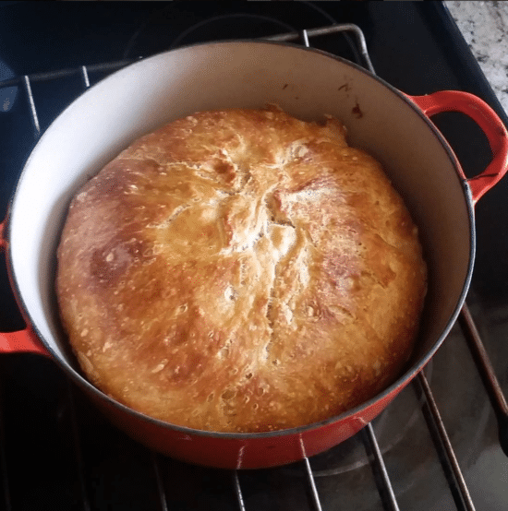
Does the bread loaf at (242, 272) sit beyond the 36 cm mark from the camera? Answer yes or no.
yes

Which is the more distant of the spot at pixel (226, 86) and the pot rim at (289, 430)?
The spot at pixel (226, 86), it's more distant.

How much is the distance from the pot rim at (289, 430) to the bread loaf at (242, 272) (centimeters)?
Close to 11.5 cm.

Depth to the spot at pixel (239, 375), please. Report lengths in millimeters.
496 mm from the camera.

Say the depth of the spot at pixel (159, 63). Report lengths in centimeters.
Estimated at 57.1 cm.

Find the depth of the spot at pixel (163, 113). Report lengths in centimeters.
The camera is 61.4 cm from the spot at pixel (163, 113).

